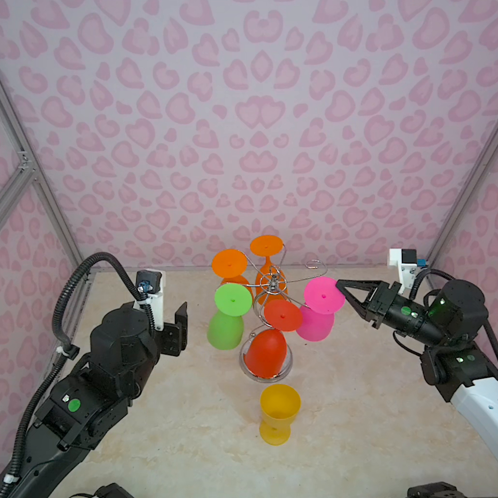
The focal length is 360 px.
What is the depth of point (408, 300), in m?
0.617
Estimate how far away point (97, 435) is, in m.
0.439
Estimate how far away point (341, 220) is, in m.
1.129
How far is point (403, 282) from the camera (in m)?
0.619
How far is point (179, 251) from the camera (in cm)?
121.3
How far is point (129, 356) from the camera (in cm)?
45.3
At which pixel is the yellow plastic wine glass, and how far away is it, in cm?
(281, 403), 76.8 cm
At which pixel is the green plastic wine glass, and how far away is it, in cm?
(232, 300), 71.2 cm
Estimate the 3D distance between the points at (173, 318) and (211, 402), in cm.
29.3
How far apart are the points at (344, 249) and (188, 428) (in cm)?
75.5
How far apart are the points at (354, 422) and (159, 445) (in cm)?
47.8
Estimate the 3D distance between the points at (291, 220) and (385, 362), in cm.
50.2
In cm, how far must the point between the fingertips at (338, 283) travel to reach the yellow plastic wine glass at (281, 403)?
28.4
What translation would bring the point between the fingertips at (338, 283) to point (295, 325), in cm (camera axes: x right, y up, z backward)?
-8.1, -7.7, 1.1
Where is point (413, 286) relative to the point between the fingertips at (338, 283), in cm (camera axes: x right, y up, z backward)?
10.4, -0.9, 7.5
